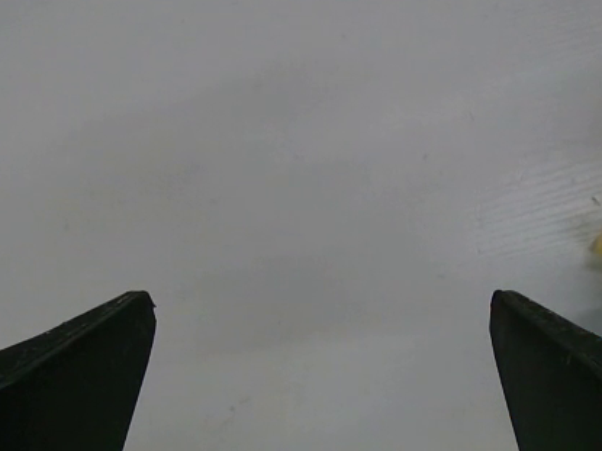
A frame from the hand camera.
Operator: Let me know the depth of the surface at (276,312).
Robot: 32.6 cm.
Operator: What depth would a depth sensor at the camera report for the surface at (409,419)?
Robot: 29.1 cm.
Operator: Who is nearer to the camera, the surface at (195,13) or the surface at (335,205)?
Robot: The surface at (335,205).
Operator: Of the two, the surface at (183,206) and the surface at (515,193), which is closest to the camera?
Robot: The surface at (515,193).
Operator: Give me the depth of the surface at (338,228).
Robot: 32.5 cm.
